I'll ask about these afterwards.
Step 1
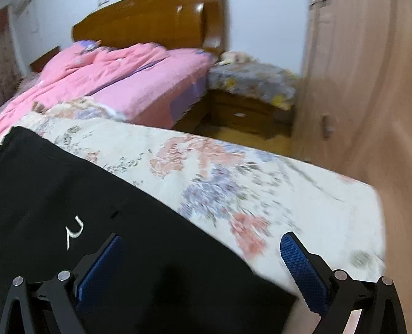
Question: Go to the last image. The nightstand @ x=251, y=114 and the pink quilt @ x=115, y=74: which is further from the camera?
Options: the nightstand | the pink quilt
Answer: the nightstand

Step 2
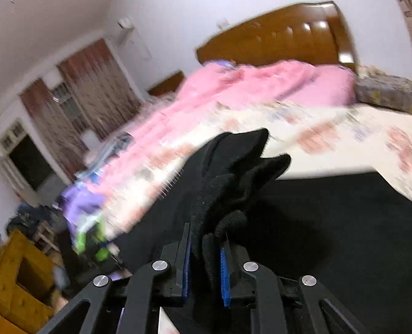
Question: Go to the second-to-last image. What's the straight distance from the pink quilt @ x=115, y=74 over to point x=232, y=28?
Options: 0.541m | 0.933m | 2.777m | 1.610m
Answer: 0.933m

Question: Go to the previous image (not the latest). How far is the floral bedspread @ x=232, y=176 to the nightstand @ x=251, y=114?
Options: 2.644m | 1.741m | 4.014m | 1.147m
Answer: 1.147m

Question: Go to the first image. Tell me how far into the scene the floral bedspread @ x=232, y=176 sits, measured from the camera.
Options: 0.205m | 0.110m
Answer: 0.205m

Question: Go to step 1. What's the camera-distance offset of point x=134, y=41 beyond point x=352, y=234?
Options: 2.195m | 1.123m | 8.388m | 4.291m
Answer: 1.123m

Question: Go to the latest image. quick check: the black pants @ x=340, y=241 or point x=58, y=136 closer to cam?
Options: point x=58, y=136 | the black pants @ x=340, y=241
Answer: the black pants @ x=340, y=241

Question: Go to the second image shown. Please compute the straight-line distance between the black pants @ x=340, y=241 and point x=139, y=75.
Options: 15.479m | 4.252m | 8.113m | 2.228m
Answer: 4.252m

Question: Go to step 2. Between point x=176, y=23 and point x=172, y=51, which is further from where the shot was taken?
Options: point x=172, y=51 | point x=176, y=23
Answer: point x=172, y=51

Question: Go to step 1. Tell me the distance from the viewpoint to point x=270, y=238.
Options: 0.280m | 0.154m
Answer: 0.154m

